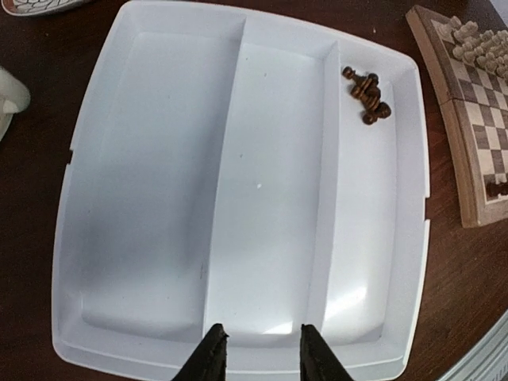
to get to the white tray @ (233, 198), which way does the gripper go and how far on each axis
In millimeters, please.

left 23 millimetres; up 6 millimetres; forward 117 millimetres

